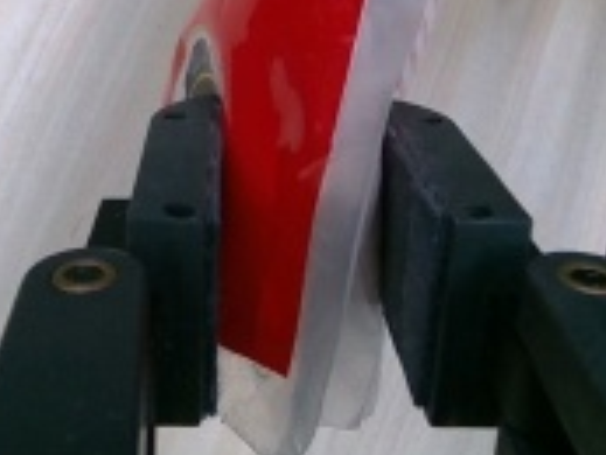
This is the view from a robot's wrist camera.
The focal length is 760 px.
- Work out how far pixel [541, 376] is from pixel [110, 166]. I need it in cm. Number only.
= 21.7
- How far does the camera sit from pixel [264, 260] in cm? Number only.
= 10.2
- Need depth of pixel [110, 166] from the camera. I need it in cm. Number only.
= 26.8
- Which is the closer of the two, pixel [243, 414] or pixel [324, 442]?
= pixel [243, 414]
